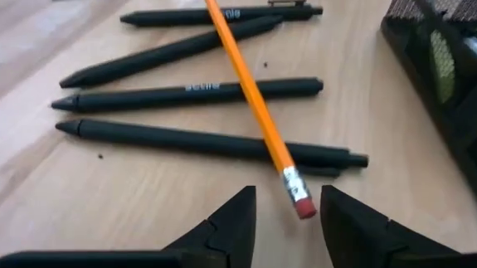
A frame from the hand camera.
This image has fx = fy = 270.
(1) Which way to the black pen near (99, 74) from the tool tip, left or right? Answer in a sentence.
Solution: For the black pen near (99, 74), it's left.
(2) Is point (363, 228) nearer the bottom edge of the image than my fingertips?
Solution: Yes.
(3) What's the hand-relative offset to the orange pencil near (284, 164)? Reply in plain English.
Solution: 0.001 meters left, 0.013 meters up and 0.002 meters forward to reach the orange pencil near (284, 164).
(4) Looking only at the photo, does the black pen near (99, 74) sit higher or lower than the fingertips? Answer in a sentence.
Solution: The black pen near (99, 74) is higher in the photo.
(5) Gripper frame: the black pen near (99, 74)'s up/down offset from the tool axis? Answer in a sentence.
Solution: Offset is 0.044 meters up.
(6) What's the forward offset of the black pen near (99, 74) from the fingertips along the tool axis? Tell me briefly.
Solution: 0.054 meters ahead.
